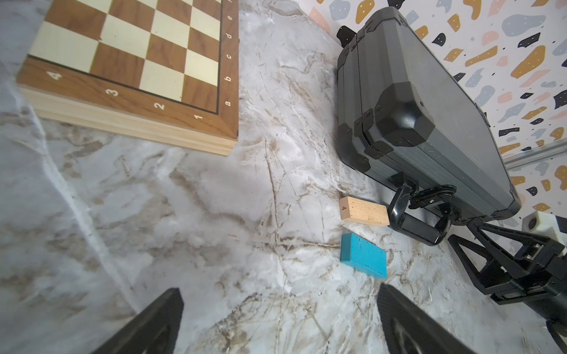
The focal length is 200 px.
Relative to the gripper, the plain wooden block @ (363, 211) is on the right.
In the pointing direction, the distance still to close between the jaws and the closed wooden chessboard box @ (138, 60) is 0.099 m.
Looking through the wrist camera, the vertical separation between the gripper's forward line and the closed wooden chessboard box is 0.098 m up.
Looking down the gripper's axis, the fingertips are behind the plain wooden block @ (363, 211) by 0.139 m.
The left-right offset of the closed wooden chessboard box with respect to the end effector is 0.100 m left.
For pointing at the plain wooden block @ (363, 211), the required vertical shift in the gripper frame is down.
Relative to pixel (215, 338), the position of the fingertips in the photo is higher.
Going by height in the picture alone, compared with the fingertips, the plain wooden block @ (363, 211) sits higher.
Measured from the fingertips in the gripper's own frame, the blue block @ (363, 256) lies 0.091 m right, 0.075 m down and 0.098 m forward.
